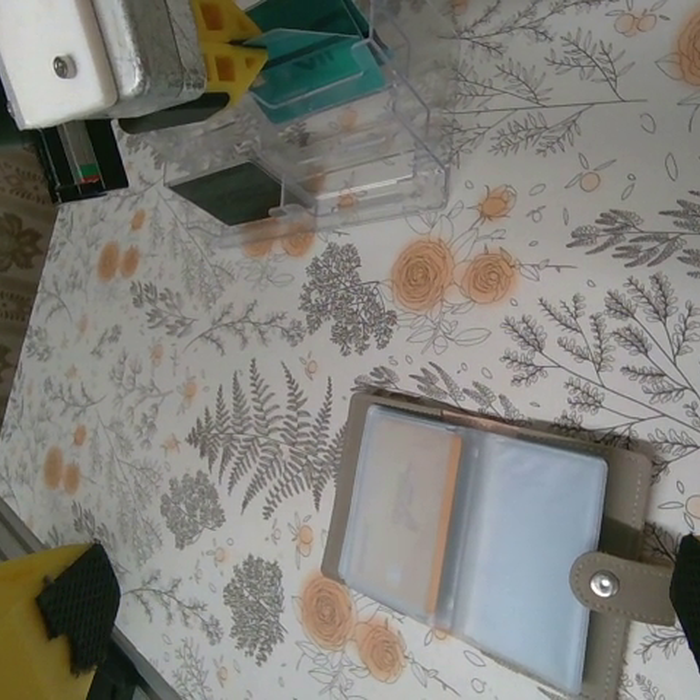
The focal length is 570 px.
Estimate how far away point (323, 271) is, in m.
0.360
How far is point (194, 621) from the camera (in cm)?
38.3
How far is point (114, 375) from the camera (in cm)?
49.4
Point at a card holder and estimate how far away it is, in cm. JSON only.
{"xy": [483, 518], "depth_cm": 25.9}
